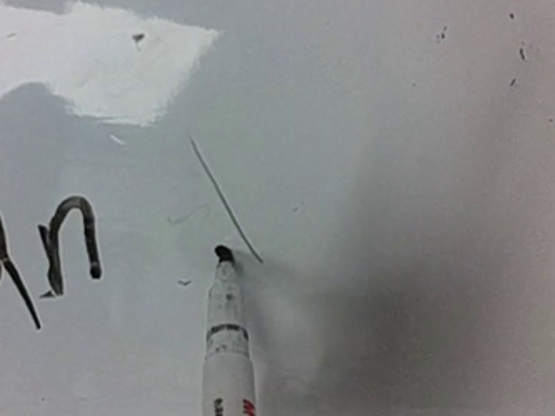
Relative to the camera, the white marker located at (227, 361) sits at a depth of 0.106 m.
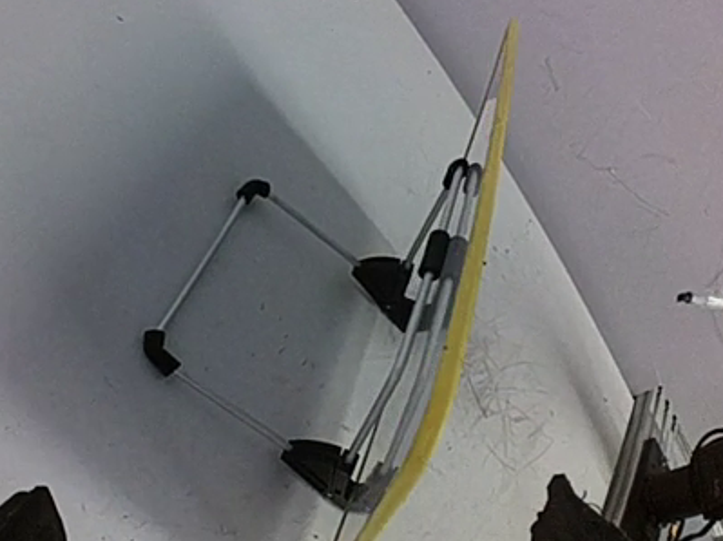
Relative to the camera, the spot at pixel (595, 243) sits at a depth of 0.768 m.
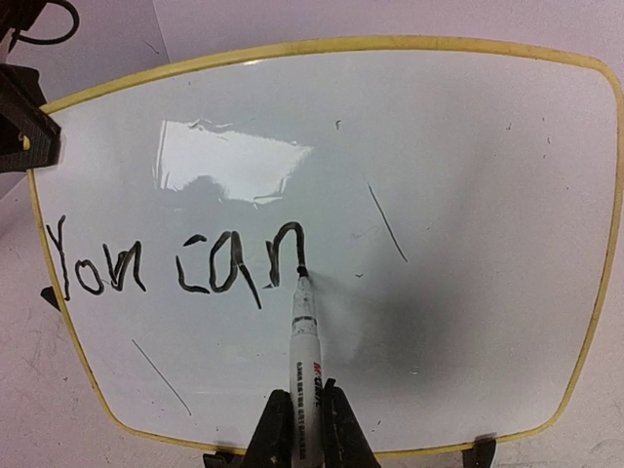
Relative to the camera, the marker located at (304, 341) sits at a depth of 0.105 m.
